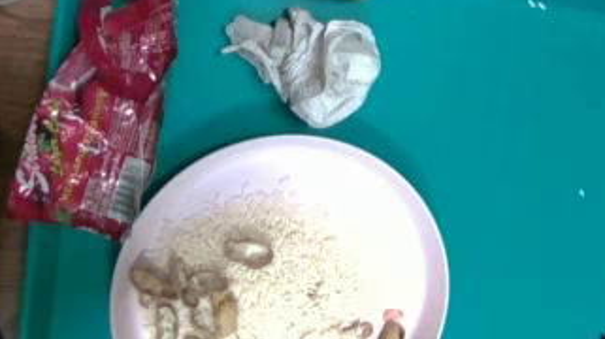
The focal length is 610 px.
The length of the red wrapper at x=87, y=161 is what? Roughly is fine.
My estimate is 112 mm.
